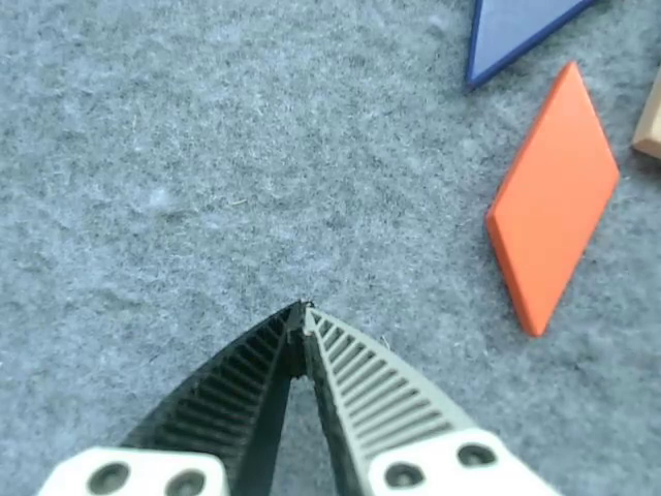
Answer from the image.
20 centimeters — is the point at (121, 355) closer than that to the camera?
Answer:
yes
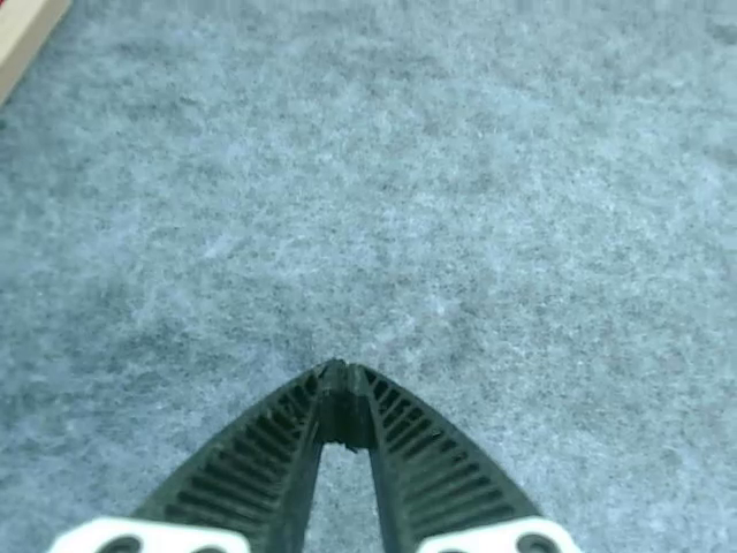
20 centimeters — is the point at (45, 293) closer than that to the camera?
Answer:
yes
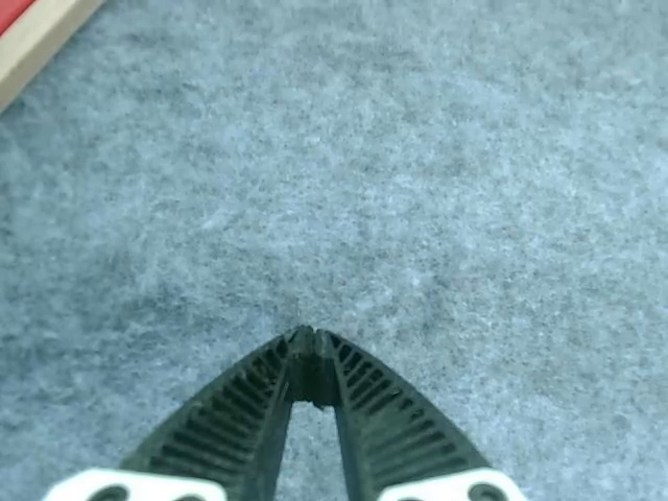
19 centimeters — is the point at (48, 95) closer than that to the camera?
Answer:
yes
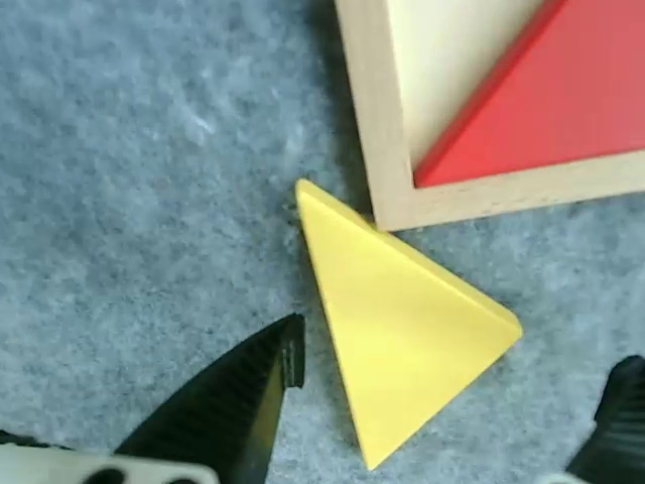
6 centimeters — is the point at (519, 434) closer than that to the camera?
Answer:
no
